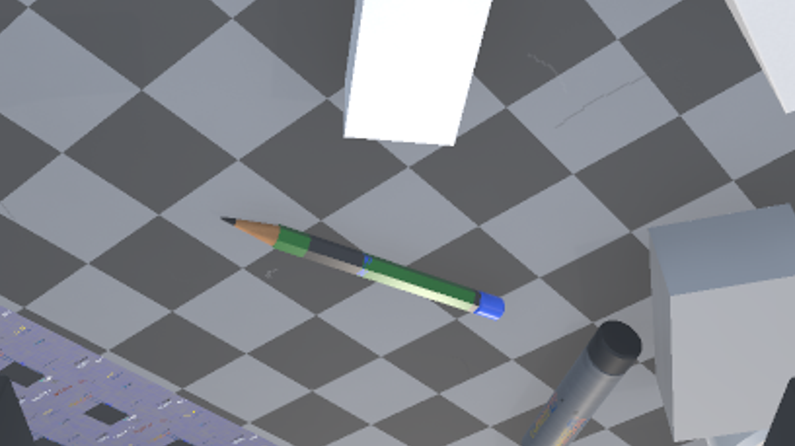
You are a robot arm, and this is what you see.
Does the marker at <577, 398> lie on the left-hand or right-hand side of the gripper?

Right.

So is the block at <731, 318> left of the fingers, or right of them?

Right.

What's the fingertip-to-target distance if the target is the block at <414, 37>? Roughly is fine. Don't use digits.

Ten centimetres.

